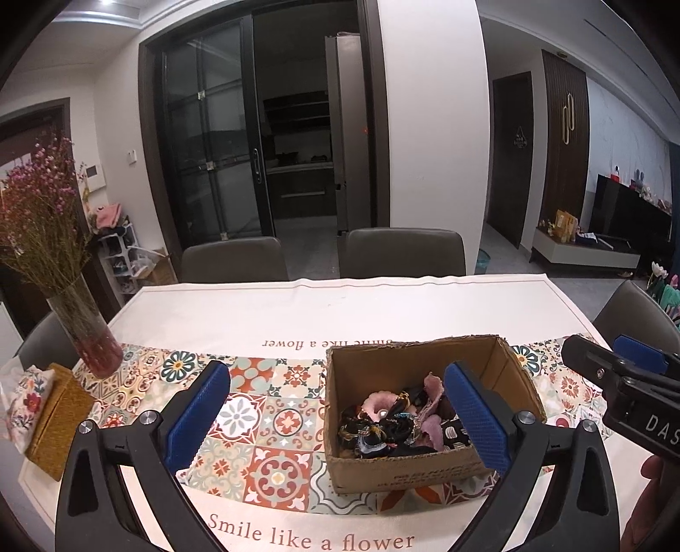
Input: Quick one: depth of point (281, 283)? I need it in metres.
Output: Around 0.76 m.
Input: From point (281, 283), how far is point (307, 466)? I need it in metres.
Output: Around 0.54 m.
Input: distance from camera to point (132, 272)? I need it in metres.
Output: Around 1.50 m.
Input: What's the as-the-crow-flies distance from point (234, 395) to point (452, 221)? I need it in metres.
Output: Around 1.47 m.
Input: I want the one farther from the camera, point (433, 169) or point (307, 466).
Output: Point (433, 169).
Input: Which one's further back, point (234, 395) or point (305, 117)?
Output: Point (305, 117).
Input: the camera and point (452, 221) less than 3 m apart? (yes/no)
Output: Yes.
Input: Point (433, 169) is how far from point (305, 117)? I need it in metres.
Output: Around 2.54 m.
